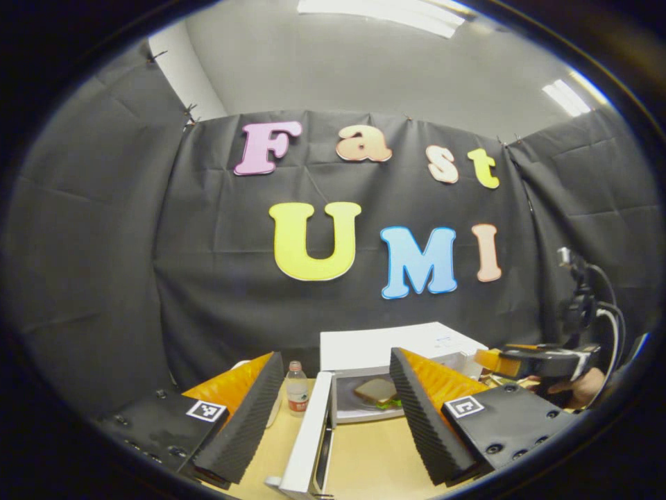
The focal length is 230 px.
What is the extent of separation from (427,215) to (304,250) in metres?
0.555

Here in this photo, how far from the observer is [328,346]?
537 mm

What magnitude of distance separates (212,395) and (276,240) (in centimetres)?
74.2

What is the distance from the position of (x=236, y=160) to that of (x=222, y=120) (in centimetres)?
37.2

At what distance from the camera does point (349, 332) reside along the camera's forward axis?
637 millimetres

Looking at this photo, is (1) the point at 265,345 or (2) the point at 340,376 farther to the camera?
(1) the point at 265,345

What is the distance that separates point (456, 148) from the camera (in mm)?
1024

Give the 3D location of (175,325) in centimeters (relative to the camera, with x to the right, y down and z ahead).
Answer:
(-61.9, 33.1, 66.0)

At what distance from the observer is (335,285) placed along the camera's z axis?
2.590 ft

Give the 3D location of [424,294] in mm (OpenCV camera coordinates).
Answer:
(366, 203, 821)

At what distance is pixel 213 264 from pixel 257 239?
0.657 feet

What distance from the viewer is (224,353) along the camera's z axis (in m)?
0.678

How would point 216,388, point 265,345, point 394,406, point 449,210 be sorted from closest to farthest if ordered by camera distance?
point 216,388 < point 394,406 < point 265,345 < point 449,210

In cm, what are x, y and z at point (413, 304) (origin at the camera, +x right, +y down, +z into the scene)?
(31.6, 24.3, 80.9)

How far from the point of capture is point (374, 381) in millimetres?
584

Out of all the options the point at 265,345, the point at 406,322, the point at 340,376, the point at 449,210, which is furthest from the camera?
the point at 449,210

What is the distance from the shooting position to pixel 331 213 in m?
0.846

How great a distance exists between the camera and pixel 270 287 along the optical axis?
0.751 metres

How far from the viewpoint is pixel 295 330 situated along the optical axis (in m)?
0.730

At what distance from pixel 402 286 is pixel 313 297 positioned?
341 mm

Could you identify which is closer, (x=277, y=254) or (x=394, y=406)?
(x=394, y=406)

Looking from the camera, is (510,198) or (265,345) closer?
(265,345)

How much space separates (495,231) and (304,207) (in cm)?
94.9
